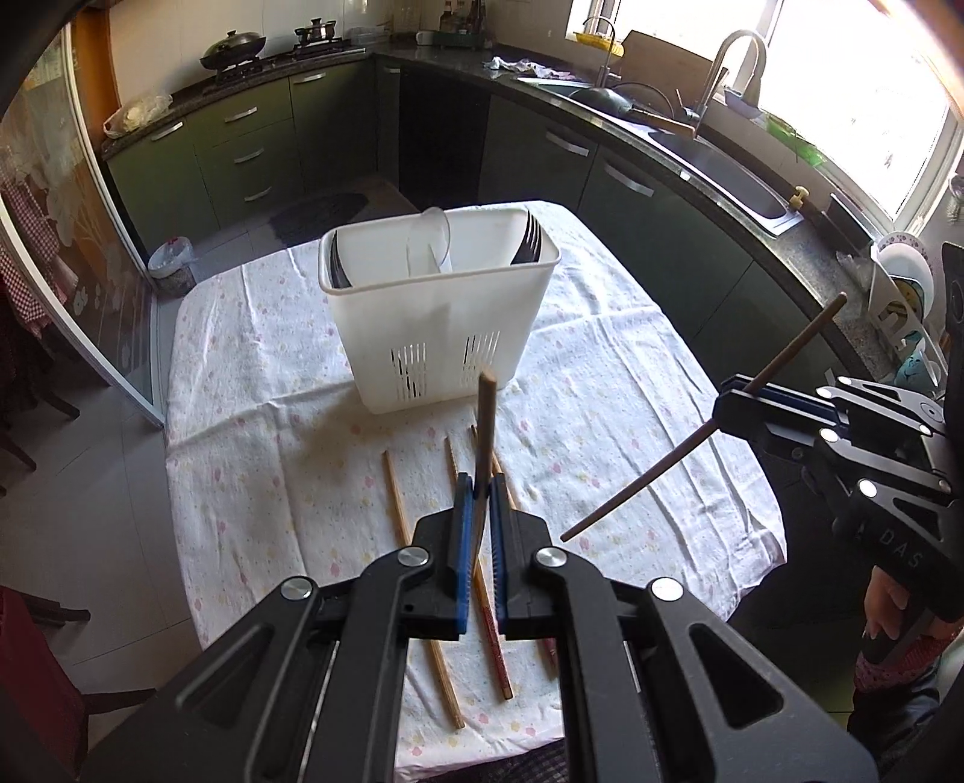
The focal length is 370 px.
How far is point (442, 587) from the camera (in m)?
0.07
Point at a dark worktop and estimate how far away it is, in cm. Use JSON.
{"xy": [725, 206], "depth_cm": 49.7}
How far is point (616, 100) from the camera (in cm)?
72.5
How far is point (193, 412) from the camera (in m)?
0.30
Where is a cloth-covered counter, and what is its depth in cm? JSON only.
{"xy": [603, 374], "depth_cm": 37.3}
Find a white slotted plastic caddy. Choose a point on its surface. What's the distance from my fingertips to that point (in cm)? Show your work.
Where the fingertips would meet: pixel (478, 491), depth ~ 13.1 cm
White slotted plastic caddy: pixel (440, 320), depth ~ 22.9 cm
Ahead = object depth - fingertip depth = 22.9 - 13.1 = 9.8 cm
Right of the fingertips ~ -2.4 cm
Down from the fingertips ~ -8.2 cm
Total distance = sqrt(ahead**2 + right**2 + down**2) = sqrt(9.8**2 + (-2.4)**2 + (-8.2)**2) = 13.0 cm
